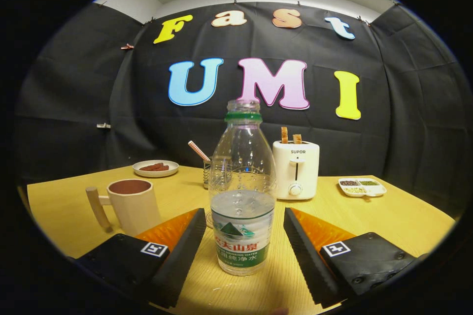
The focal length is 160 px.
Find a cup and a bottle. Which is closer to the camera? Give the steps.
Cup: pixel (130, 197), depth ≈ 15.0 cm
Bottle: pixel (241, 182), depth ≈ 12.7 cm
Comparison: 12.7 < 15.0
Closer: bottle
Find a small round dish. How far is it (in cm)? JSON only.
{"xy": [147, 173], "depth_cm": 50.5}
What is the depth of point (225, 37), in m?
0.725
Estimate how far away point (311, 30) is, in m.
0.657
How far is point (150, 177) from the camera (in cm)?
51.9
